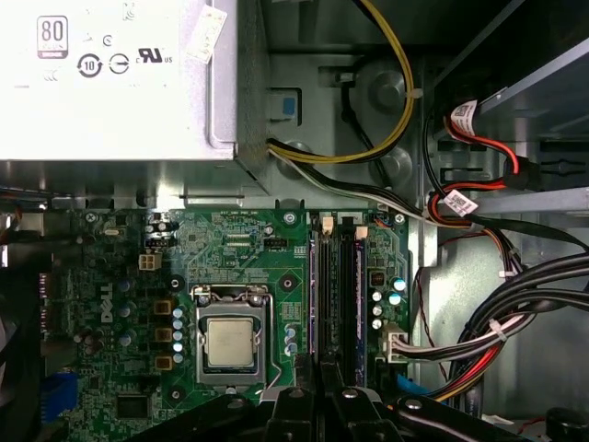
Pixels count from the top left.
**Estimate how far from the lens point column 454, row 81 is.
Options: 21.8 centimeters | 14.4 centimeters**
21.8 centimeters

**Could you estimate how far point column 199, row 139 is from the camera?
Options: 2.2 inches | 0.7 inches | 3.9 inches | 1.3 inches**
3.9 inches

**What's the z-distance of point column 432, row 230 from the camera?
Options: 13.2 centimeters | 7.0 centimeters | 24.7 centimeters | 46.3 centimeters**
24.7 centimeters

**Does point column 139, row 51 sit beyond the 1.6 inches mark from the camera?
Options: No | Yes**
Yes

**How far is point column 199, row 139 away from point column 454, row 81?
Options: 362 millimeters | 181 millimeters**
181 millimeters

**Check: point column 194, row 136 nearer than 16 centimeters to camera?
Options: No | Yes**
Yes

